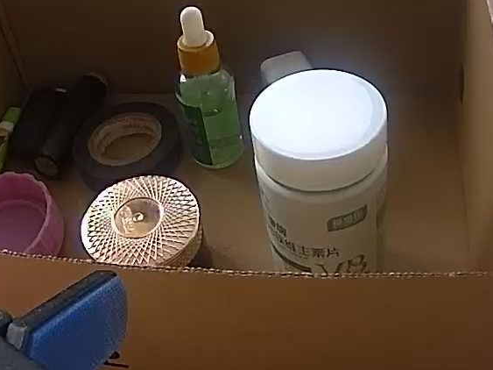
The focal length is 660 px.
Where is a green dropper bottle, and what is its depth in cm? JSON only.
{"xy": [207, 102], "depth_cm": 33.2}
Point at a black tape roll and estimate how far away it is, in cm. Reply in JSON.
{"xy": [129, 143], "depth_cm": 37.5}
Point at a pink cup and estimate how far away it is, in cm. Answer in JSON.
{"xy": [2, 216], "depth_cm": 33.6}
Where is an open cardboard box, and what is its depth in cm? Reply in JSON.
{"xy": [256, 330], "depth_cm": 20.5}
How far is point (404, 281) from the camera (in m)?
0.18
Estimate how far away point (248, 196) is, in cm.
34.6
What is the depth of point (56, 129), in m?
0.37
